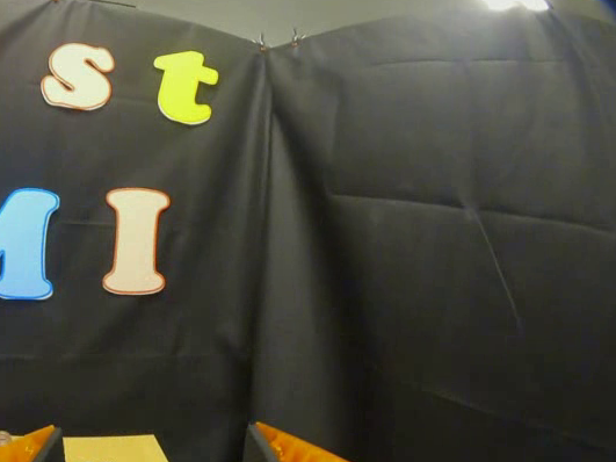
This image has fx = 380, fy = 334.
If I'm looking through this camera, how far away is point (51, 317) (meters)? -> Its depth is about 0.617 m.
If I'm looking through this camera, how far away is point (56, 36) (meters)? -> Its depth is about 0.666 m.
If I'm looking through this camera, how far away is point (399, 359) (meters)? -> Its depth is about 0.660 m.
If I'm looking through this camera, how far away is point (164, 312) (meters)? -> Its depth is about 0.798 m.
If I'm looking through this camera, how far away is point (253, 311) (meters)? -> Its depth is about 0.898 m.
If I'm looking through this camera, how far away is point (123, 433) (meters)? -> Its depth is about 0.692 m.
